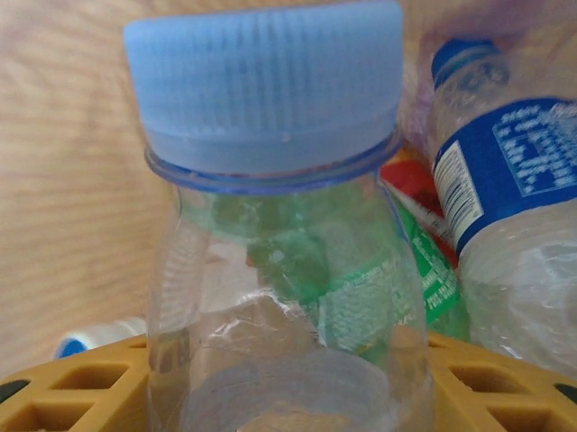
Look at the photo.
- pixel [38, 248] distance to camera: 4.2 inches
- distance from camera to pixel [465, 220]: 4.7 inches
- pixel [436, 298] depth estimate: 4.6 inches
